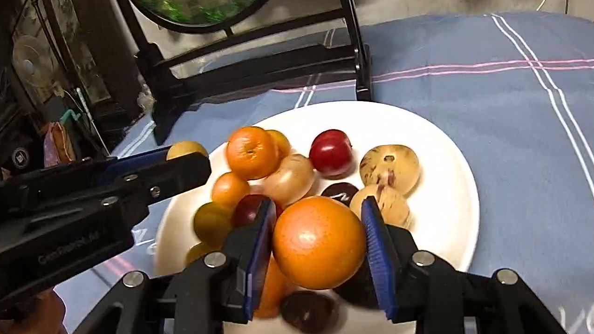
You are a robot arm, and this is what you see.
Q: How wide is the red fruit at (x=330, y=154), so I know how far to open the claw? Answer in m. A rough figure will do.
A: Approx. 0.04 m
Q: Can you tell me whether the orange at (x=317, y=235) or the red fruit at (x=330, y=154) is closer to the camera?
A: The orange
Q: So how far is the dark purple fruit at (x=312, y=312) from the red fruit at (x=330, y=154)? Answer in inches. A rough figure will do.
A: Approx. 5 in
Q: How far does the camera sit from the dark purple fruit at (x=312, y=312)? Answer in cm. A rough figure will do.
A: Approx. 13 cm
